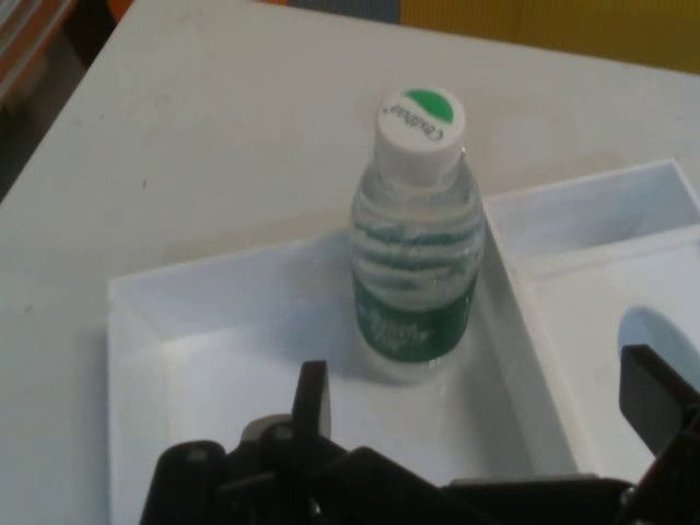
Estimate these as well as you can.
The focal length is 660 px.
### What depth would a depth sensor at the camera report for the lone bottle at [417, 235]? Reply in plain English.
Depth: 26.2 cm.

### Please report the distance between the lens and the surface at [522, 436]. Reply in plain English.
Roughly 36.0 cm.

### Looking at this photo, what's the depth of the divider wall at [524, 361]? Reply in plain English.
The camera is 32.6 cm from the divider wall at [524, 361].

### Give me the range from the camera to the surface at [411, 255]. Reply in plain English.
Estimated at 26.9 cm.

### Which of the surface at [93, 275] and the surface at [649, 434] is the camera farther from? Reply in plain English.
The surface at [93, 275] is further away.

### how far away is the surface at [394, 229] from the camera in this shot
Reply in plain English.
It's about 26.3 cm away.

